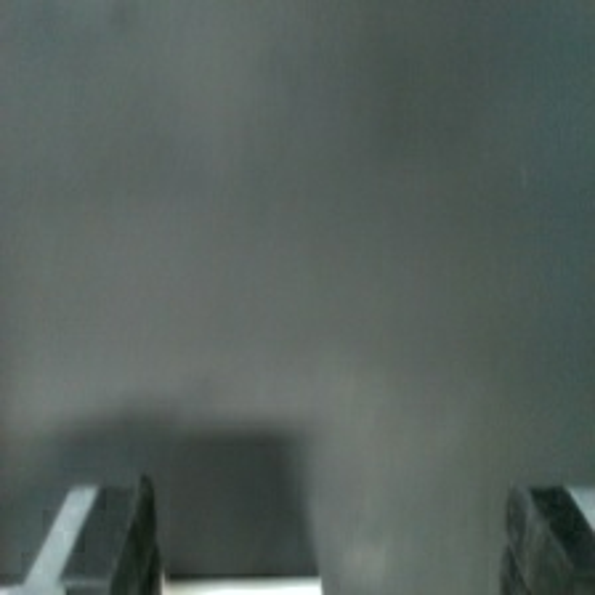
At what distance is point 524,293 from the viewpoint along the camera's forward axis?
0.423 ft

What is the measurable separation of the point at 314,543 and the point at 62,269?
90 mm

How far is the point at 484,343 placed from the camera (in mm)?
131

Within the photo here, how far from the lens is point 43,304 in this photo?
11.7 cm

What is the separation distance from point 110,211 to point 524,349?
125mm

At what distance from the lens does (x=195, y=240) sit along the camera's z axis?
117mm

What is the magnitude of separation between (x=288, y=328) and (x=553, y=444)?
0.304 ft

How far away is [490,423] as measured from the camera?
13.7 centimetres

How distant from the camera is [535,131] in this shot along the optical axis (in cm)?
12.0

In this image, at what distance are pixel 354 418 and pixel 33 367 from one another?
95mm

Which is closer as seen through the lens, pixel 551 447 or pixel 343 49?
pixel 343 49

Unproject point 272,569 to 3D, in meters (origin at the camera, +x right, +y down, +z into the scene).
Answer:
(-0.010, 0.052, 0.141)

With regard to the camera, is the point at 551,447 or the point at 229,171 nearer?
the point at 229,171

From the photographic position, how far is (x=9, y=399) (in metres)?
0.121

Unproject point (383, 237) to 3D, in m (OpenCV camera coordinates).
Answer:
(0.024, -0.009, 0.122)

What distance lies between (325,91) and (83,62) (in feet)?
0.202

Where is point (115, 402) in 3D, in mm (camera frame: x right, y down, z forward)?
(-55, 18, 124)

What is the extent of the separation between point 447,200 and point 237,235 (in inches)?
2.38

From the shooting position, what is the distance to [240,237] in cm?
11.8

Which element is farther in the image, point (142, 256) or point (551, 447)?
point (551, 447)

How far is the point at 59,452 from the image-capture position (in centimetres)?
12.6
